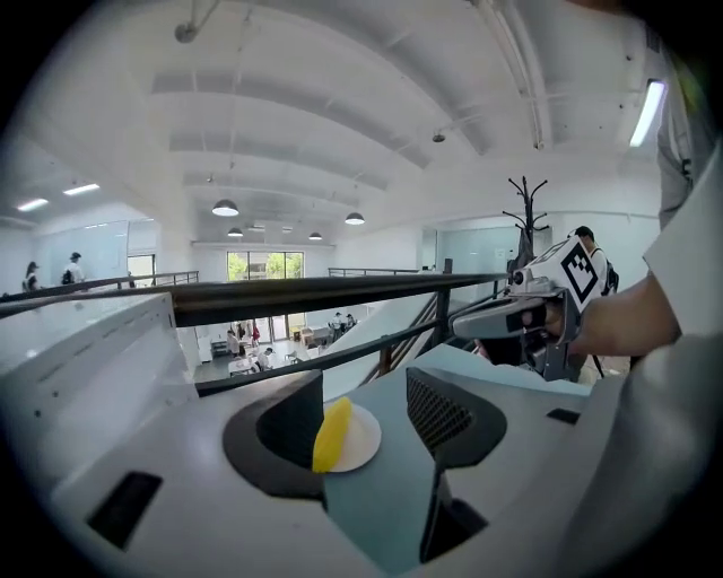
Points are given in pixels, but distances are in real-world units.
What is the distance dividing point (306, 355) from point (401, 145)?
6340 millimetres

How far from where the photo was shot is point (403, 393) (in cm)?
35.6

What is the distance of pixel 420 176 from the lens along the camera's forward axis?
3.870 metres

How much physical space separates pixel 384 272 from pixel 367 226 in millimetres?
1682

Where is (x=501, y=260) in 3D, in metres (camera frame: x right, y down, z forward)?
(3.892, -0.763, 4.005)

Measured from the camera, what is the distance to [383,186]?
4629 millimetres

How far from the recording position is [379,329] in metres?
2.586

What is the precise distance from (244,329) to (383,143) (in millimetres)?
7781

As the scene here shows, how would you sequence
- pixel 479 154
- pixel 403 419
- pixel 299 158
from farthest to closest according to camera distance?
1. pixel 299 158
2. pixel 479 154
3. pixel 403 419

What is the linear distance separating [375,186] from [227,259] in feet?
19.449

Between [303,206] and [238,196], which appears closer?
[238,196]

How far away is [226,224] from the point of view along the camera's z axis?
16.205ft

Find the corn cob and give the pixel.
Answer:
(332, 434)

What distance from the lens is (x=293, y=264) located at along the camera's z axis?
22.502 feet

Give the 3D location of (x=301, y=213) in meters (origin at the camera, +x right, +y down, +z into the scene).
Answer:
(-2.334, -2.795, 5.994)

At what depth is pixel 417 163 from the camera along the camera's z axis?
339.7 centimetres

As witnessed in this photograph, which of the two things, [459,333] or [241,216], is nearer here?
[459,333]

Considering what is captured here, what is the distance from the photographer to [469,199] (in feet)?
10.175
